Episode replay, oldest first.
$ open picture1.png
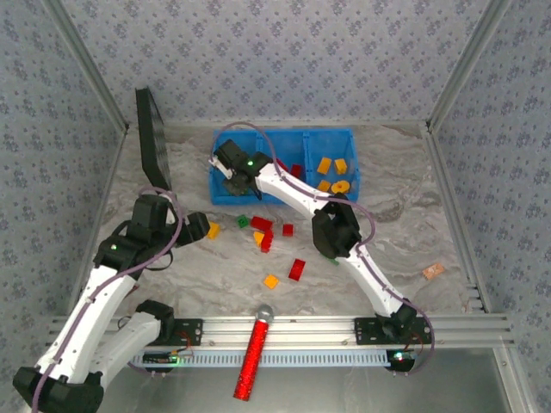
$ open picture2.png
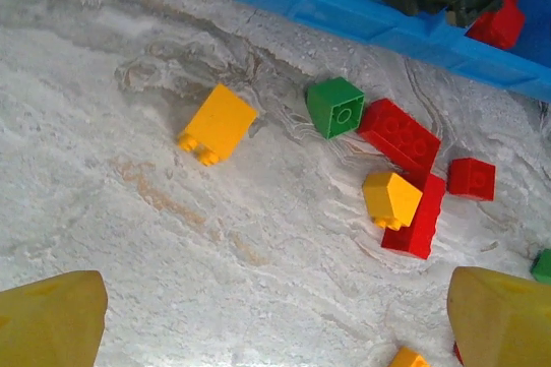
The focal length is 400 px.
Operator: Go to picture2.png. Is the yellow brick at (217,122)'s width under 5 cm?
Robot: yes
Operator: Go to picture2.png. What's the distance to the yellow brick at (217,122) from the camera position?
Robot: approximately 24.5 cm
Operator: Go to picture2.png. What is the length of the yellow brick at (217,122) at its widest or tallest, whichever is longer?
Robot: approximately 4.9 cm
